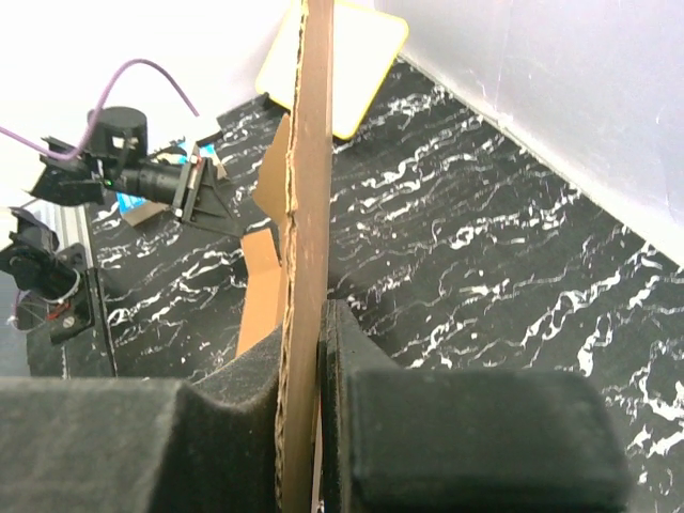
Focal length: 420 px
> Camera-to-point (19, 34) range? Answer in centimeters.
approximately 68.8 cm
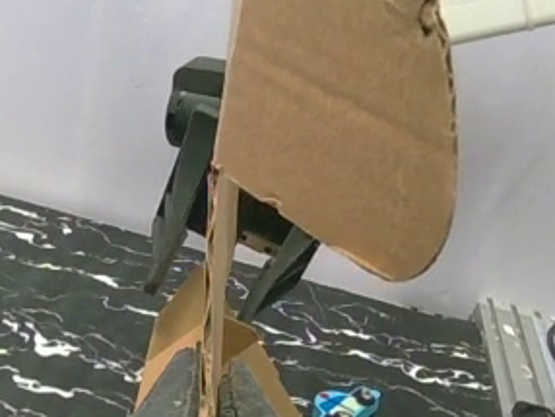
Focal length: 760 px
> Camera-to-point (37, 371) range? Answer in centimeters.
approximately 61.6 cm
